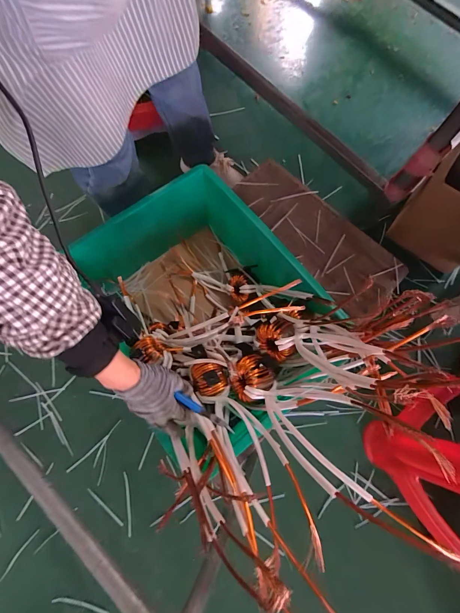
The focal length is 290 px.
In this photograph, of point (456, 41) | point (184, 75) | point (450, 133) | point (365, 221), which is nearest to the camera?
point (184, 75)

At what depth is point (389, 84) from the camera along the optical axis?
51.03 inches

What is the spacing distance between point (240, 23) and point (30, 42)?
1.39 metres

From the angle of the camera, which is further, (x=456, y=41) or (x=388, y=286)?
(x=456, y=41)

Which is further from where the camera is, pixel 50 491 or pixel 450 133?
pixel 450 133

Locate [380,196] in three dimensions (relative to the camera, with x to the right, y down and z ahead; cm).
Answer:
(55.2, -40.5, 108.1)

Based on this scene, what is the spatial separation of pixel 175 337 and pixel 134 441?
1.342 feet

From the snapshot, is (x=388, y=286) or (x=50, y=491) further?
(x=388, y=286)

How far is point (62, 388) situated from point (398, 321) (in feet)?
2.94

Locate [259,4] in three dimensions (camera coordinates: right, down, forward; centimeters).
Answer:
(13.7, -140.5, 136.9)

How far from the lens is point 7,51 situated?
1.164 feet

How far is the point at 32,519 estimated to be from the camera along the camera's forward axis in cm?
83.4

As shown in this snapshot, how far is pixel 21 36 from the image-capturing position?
34.1 centimetres

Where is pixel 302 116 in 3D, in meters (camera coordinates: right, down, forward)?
(0.252, -0.658, 1.019)

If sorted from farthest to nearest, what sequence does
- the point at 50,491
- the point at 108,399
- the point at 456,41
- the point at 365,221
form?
the point at 456,41, the point at 365,221, the point at 108,399, the point at 50,491

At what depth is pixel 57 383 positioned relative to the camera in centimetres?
89.1

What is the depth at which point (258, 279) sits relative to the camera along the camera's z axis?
757mm

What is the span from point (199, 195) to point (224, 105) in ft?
2.55

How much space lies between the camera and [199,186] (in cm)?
71.5

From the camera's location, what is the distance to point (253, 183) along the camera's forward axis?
36.29 inches

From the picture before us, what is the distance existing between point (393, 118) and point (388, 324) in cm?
120.1

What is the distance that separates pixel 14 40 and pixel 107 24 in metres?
0.11

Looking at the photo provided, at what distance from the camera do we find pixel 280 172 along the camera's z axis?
92.8 centimetres
